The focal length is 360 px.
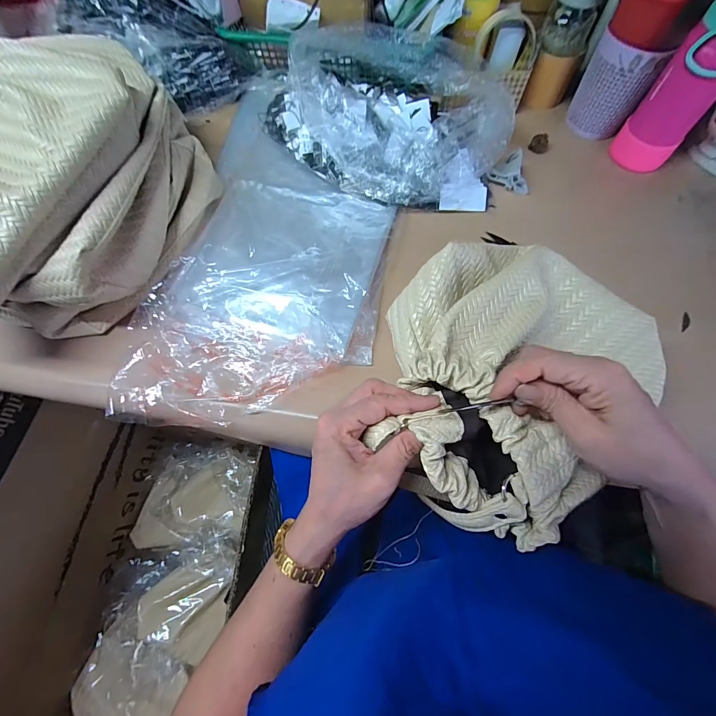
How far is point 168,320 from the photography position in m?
0.412

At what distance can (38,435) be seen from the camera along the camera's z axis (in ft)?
1.987

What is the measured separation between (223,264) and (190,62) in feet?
1.137

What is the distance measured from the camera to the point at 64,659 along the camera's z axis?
0.749 metres

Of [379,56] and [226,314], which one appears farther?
[379,56]

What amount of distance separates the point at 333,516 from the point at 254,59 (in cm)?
68.1

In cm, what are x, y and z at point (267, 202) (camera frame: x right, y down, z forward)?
(-12.5, -21.5, 49.2)

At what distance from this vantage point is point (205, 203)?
1.531 ft

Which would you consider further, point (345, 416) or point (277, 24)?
point (277, 24)

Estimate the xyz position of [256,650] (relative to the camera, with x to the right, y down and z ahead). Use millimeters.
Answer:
(-75, 216, 263)

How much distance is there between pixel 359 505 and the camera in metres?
0.246

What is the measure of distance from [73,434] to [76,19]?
668 mm

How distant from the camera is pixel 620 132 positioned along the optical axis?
20.53 inches

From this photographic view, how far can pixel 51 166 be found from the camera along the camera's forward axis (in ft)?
1.059

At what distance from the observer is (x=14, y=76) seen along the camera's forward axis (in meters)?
0.359

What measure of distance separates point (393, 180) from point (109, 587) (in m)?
1.101

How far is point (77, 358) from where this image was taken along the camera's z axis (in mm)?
428

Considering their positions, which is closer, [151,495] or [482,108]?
[482,108]

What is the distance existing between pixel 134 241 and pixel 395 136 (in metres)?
0.344

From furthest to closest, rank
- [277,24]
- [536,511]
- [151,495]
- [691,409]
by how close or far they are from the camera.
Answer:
[151,495] > [277,24] > [691,409] > [536,511]

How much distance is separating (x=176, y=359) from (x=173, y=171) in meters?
0.239

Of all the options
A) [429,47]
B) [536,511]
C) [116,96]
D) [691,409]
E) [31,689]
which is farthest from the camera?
[31,689]

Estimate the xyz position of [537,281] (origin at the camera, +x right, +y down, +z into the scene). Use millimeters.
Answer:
(167, -72, 332)
